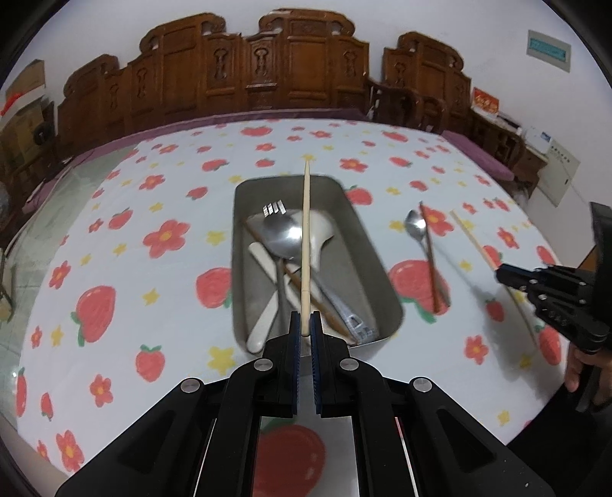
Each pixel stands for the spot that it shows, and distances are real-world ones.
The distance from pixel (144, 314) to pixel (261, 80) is 126 centimeters.
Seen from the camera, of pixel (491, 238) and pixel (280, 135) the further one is pixel (280, 135).
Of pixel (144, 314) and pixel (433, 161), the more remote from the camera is pixel (433, 161).
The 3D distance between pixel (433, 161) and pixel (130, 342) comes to 66 centimeters.
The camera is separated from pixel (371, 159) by 44 centimeters.
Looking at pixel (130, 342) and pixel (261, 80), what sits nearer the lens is pixel (130, 342).
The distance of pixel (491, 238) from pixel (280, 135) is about 50 centimeters.
